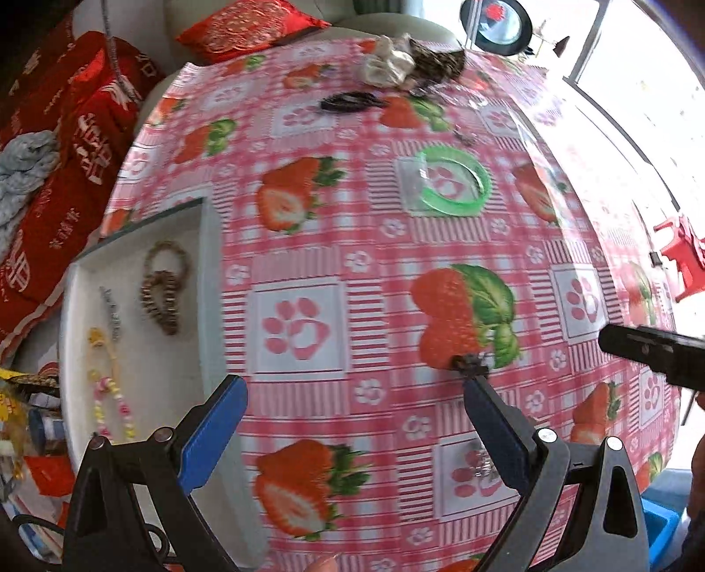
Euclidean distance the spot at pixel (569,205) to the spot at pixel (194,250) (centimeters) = 38.2
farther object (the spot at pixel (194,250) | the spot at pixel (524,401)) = spot at pixel (194,250)
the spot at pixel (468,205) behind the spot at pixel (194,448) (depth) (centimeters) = 13.8
